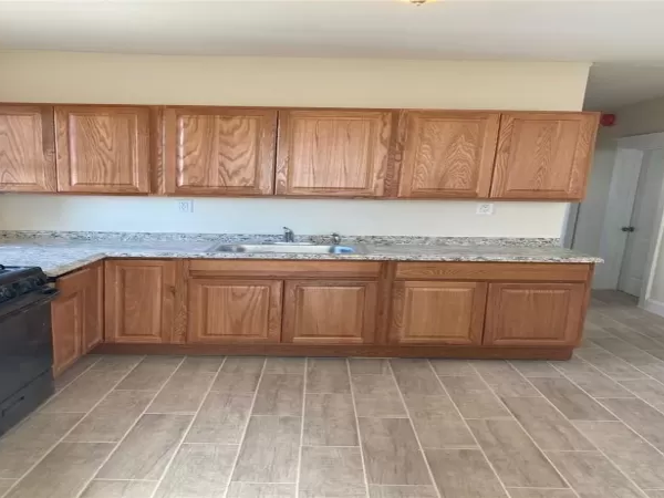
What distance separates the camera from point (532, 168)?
324 centimetres

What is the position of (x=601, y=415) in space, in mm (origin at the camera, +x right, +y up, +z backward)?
(1605, -994, -2568)

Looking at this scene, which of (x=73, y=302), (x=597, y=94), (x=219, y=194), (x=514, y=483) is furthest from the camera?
(x=597, y=94)

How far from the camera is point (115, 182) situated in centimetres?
310

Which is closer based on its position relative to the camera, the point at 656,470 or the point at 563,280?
the point at 656,470

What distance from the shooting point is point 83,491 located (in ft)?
5.81

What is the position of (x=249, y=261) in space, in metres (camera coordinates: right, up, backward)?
(-0.59, -0.09, -3.01)

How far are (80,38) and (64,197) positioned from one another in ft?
4.07

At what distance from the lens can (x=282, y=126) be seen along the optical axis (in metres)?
3.10

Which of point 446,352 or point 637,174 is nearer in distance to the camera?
point 446,352

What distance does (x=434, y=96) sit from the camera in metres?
3.40

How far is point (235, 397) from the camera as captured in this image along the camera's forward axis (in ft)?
8.51

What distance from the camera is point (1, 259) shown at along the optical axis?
253 cm

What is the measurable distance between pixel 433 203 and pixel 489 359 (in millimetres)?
1324

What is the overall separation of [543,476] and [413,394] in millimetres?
873

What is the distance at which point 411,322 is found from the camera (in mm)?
3175

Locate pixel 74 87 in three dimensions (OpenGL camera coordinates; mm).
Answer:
(-2017, 1261, -3251)

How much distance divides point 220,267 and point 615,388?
9.35 feet

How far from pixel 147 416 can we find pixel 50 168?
77.8 inches

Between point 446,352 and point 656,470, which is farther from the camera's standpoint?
point 446,352

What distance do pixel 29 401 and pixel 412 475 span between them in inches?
80.3

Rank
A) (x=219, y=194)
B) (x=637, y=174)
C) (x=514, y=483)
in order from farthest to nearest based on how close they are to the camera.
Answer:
(x=637, y=174) → (x=219, y=194) → (x=514, y=483)

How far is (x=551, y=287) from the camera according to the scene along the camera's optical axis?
3190 mm
